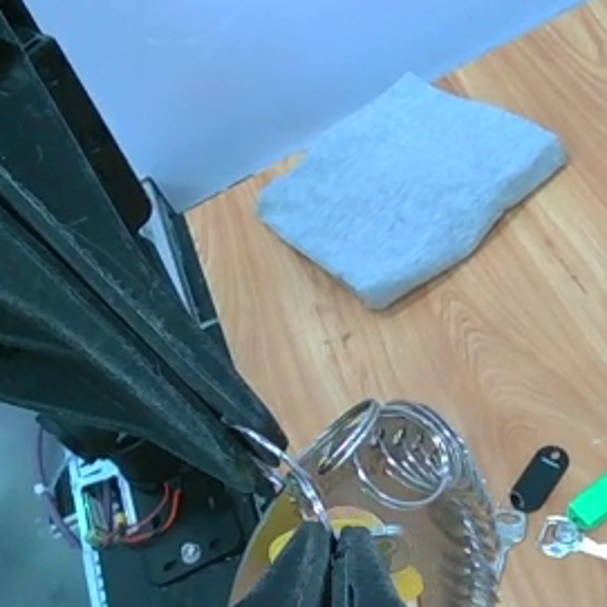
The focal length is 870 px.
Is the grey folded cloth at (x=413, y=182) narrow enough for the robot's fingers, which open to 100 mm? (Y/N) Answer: N
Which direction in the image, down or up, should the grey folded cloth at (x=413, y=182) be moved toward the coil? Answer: down
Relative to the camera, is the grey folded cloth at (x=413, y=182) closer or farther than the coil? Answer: farther
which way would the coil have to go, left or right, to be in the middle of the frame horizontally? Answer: left
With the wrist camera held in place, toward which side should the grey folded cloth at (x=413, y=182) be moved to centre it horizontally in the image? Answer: left
